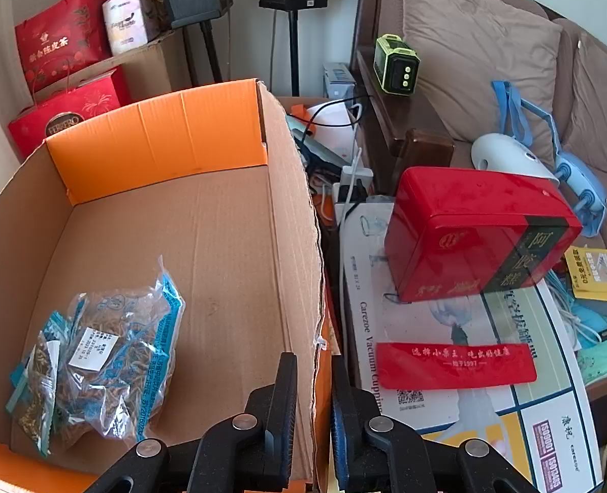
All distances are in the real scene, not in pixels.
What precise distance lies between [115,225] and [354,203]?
0.936 feet

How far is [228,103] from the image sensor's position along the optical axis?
26.0cm

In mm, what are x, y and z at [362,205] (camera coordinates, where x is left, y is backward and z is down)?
(-76, -397, -53)

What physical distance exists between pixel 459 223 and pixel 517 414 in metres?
0.20

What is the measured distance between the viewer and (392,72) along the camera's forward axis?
18.37 inches

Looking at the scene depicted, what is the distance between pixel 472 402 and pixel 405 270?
0.14 m

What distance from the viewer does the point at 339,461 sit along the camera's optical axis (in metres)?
0.07

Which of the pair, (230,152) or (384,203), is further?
(384,203)

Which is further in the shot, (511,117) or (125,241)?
(511,117)

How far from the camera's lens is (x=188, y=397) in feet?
0.54

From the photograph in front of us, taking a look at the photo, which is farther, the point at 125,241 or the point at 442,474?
the point at 125,241

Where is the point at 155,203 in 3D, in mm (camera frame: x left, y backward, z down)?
(143, -280, -44)

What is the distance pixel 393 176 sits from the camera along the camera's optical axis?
44.7 cm

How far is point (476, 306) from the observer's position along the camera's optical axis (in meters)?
0.30

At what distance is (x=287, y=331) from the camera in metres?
0.19

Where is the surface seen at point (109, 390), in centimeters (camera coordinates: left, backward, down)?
(10.3, -12.9, 7.2)

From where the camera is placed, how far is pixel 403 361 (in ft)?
0.84

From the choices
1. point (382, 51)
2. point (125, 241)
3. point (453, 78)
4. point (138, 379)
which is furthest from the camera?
point (453, 78)

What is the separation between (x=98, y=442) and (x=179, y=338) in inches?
3.70

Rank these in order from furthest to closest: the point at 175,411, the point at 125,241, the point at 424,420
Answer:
the point at 125,241 → the point at 424,420 → the point at 175,411

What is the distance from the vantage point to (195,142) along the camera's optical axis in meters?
0.28

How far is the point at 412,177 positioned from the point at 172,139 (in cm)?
22.4

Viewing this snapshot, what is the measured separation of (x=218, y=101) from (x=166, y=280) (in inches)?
6.83
